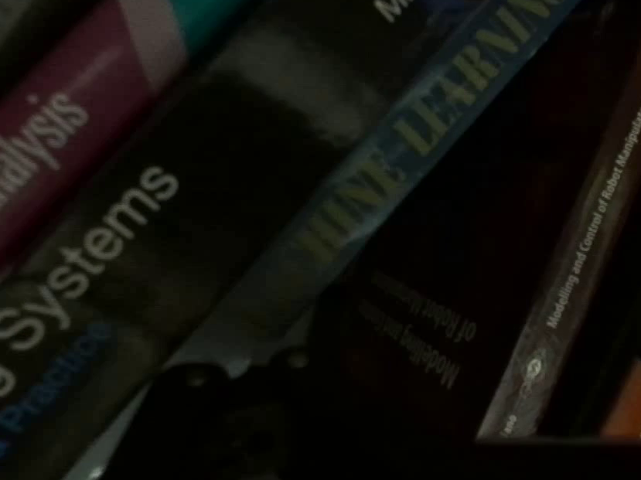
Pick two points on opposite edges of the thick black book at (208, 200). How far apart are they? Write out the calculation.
True size ≈ 5.4 cm
Edge pixels: (139, 133), (304, 294)
Size in the image = √((304 - 139)² + (294 - 133)²) = 231 px
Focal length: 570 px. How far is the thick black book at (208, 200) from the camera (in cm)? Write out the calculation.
Distance = focal length × true size / size in the image = 570 × 5.4 / 231 = 13.3 cm
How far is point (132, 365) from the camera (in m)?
0.119
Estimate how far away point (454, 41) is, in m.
0.144
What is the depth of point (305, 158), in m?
0.124
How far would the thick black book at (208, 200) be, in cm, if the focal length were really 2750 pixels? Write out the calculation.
Distance = focal length × true size / size in the image = 2750 × 5.4 / 231 = 64.3 cm
